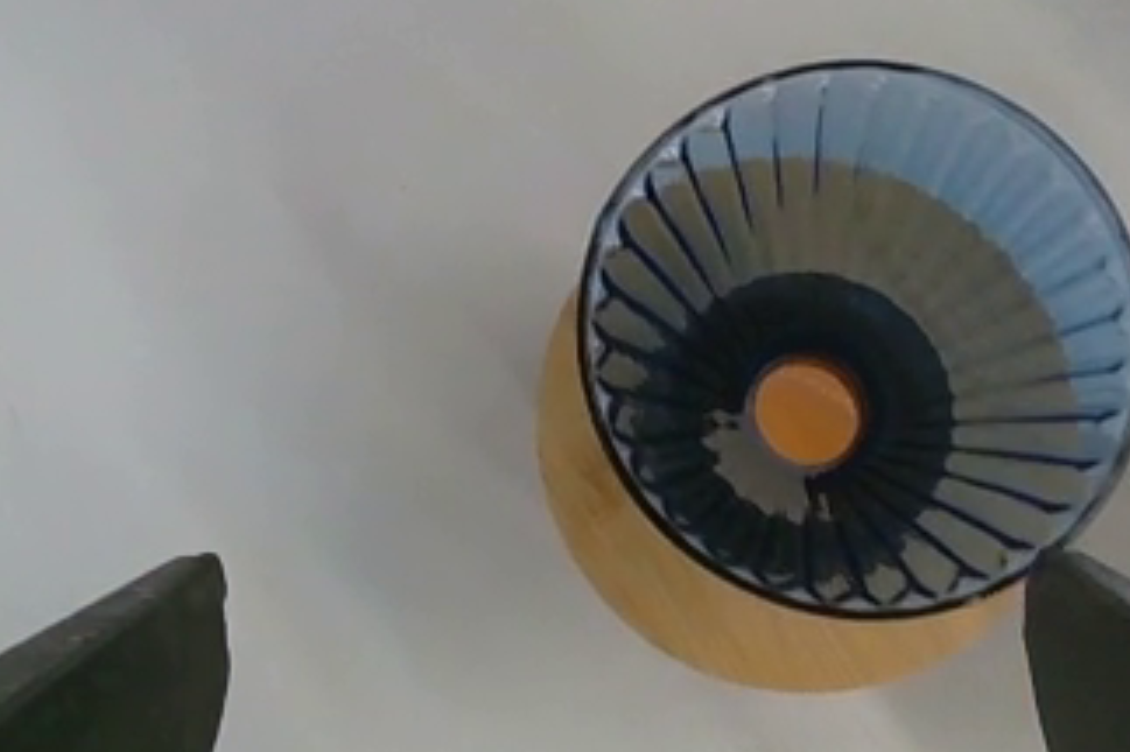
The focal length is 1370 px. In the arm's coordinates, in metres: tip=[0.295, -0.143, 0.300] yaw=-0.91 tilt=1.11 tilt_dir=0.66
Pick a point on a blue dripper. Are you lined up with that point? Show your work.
Blue dripper: pixel (858, 341)
Where the gripper would land if it went straight down: (647, 688)
Offset right in the picture ~ 0.047 m
Offset up in the picture ~ 0.067 m
Picture right, in the arm's axes = (cos(yaw), sin(yaw)) = (cos(-0.91), sin(-0.91)) = (0.614, -0.790)
Picture up, in the arm's axes = (-sin(yaw), cos(yaw)) = (0.790, 0.614)
Move = offset right * picture right + offset up * picture up = 0.047 * (0.614, -0.790) + 0.067 * (0.790, 0.614) = (0.082, 0.004) m
Target = tip + move = (0.295, -0.143) + (0.082, 0.004) = (0.377, -0.139) m
Distance to move = sqrt(0.082**2 + 0.004**2) = 0.082 m
Lined up (within 0.02 m)? 0.082 >= 0.02, so no
